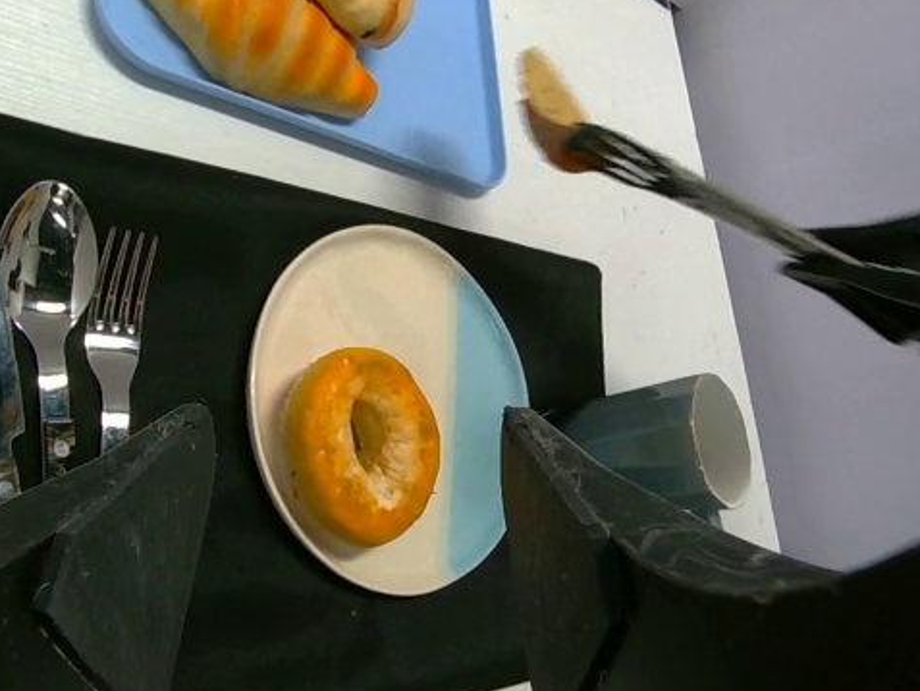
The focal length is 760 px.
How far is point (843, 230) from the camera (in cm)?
42.2
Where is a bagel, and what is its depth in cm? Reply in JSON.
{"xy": [363, 427], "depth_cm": 38.6}
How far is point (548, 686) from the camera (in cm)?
10.5
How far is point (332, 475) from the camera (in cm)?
35.2
